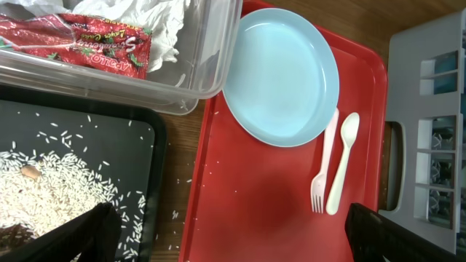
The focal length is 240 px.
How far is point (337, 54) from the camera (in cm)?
37.2
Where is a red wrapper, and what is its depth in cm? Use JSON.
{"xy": [104, 44], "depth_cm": 22.0}
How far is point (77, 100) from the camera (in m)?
0.23
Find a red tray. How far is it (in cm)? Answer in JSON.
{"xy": [253, 223], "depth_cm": 30.6}
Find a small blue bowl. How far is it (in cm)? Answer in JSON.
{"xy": [282, 88], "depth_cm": 32.9}
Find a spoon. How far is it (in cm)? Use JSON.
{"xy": [350, 126], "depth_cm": 36.2}
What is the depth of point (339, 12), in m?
0.38
